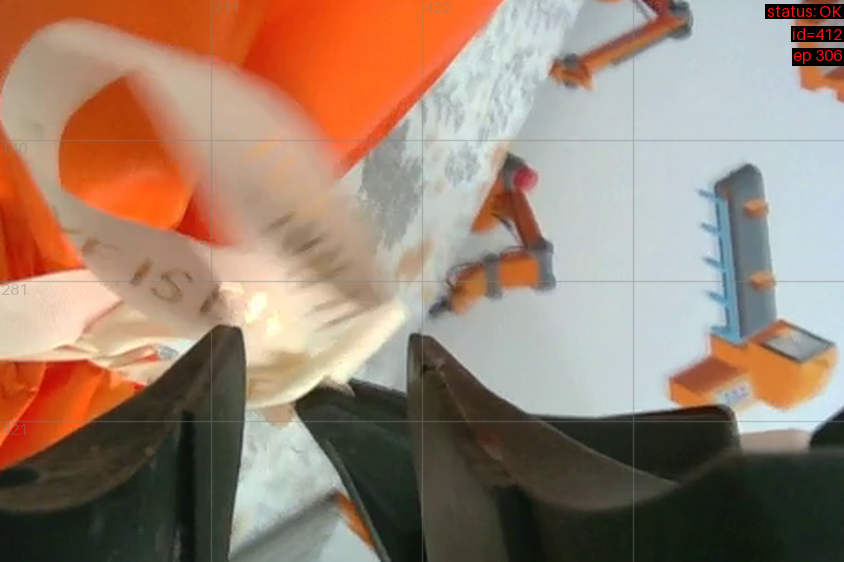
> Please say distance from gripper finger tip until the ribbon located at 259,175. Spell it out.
Four centimetres
